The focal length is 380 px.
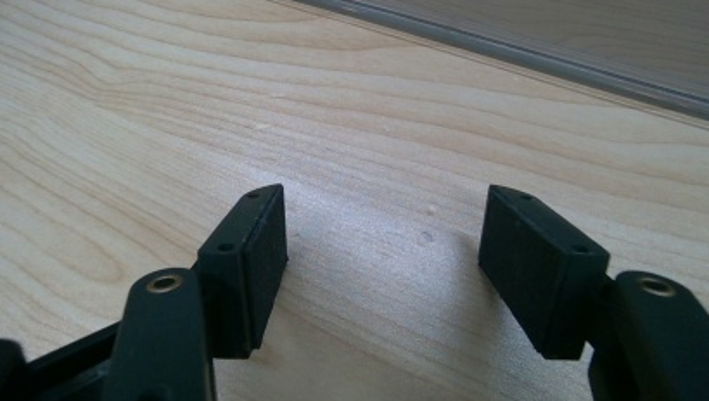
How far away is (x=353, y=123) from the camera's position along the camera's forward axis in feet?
0.440

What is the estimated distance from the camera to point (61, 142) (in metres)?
0.131

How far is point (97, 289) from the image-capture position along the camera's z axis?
0.106 m

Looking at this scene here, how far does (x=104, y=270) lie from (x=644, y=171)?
0.567 ft

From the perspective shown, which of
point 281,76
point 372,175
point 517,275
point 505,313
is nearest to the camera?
point 517,275

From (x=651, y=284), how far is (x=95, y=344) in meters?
0.094

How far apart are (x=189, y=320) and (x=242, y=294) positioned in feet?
0.043

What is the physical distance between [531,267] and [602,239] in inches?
2.16

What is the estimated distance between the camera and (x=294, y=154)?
12.8 cm

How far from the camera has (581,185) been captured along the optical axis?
0.401 feet

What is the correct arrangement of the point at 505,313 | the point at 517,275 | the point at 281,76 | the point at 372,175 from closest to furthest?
1. the point at 517,275
2. the point at 505,313
3. the point at 372,175
4. the point at 281,76

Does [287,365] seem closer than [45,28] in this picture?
Yes

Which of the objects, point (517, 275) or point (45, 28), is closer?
point (517, 275)

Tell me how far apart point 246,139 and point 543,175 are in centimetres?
10.1

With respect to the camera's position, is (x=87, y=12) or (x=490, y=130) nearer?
(x=490, y=130)

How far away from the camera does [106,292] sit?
0.346 feet

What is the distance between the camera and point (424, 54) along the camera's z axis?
0.494ft

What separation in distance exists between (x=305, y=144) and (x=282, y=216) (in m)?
0.043

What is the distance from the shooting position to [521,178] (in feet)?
0.405

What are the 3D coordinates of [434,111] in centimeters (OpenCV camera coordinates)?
(2.9, -3.2, 13.7)

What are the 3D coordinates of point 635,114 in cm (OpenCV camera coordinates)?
(10.2, -3.1, 13.6)

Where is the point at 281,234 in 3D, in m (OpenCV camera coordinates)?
(-0.018, 0.008, 0.091)

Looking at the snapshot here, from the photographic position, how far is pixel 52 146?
130 millimetres
